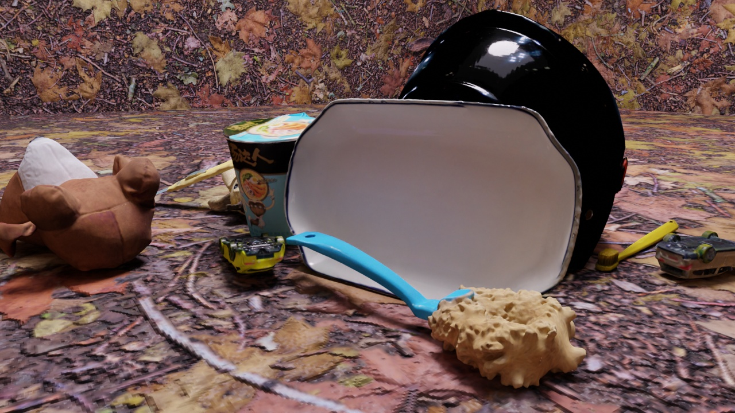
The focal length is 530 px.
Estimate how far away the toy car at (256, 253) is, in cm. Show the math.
Edge pixels: (220, 250), (285, 248)
Real span across the line of sight ≈ 6.0 cm
Apparent span = √((285 − 220)² + (250 − 248)²) = 65 px
Distance from the camera = focal length × real span ÷ apparent span = 530 × 6.0 ÷ 65 = 48.9 cm
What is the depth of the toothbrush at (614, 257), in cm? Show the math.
Edge pixels: (595, 267), (675, 221)
Real span across the line of sight ≈ 9.6 cm
Apparent span = √((675 − 595)² + (267 − 221)²) = 92 px
Distance from the camera = focal length × real span ÷ apparent span = 530 × 9.6 ÷ 92 = 55.3 cm
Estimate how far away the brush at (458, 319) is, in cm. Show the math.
Edge pixels: (285, 238), (575, 318)
Real span across the line of sight ≈ 22.0 cm
Apparent span = √((575 − 285)² + (318 − 238)²) = 301 px
Distance from the camera = focal length × real span ÷ apparent span = 530 × 22.0 ÷ 301 = 38.7 cm
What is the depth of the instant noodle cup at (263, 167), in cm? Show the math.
Edge pixels: (285, 114), (285, 237)
Real span across the line of sight ≈ 13.1 cm
Apparent span = 237 − 114 = 123 px
Distance from the camera = focal length × real span ÷ apparent span = 530 × 13.1 ÷ 123 = 56.4 cm
